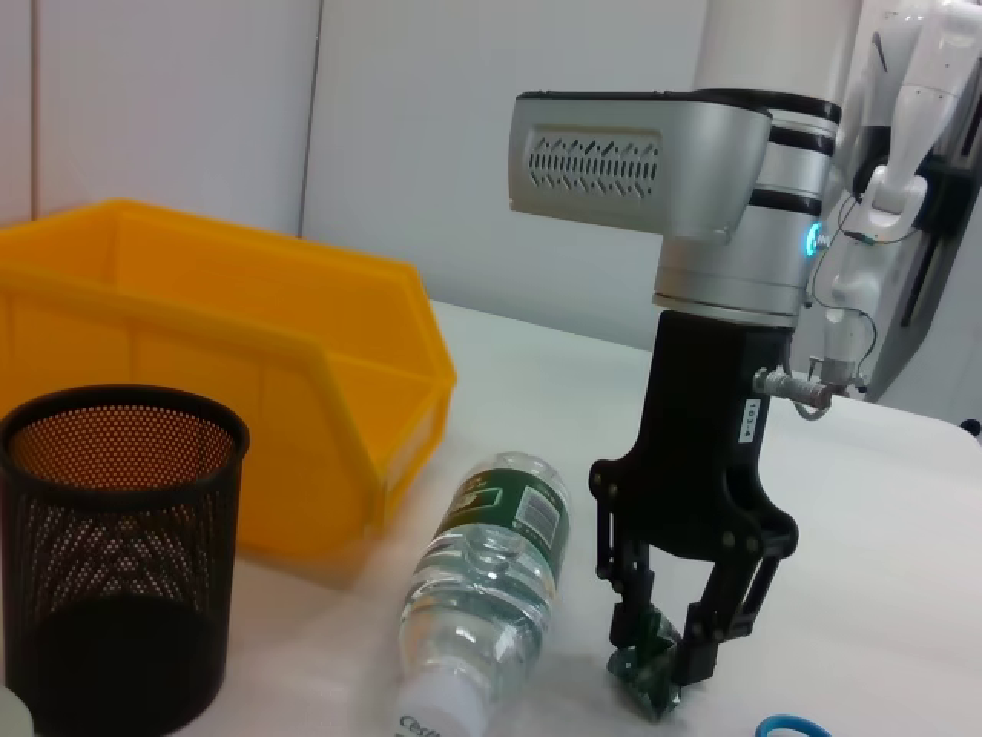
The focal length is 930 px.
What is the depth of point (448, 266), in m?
0.881
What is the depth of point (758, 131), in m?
0.291
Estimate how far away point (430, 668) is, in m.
0.332
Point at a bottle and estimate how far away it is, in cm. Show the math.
Position in the image: (477, 590)
Edge pixels: (411, 582), (549, 619)
Size in the image = √((549 - 411)² + (619 - 582)²) = 143 px
Real size ≈ 5.7 cm
Distance = focal length · real size / size in the image = 930 · 5.7 / 143 = 37.1 cm
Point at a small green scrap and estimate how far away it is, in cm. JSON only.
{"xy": [645, 679], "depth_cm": 38.9}
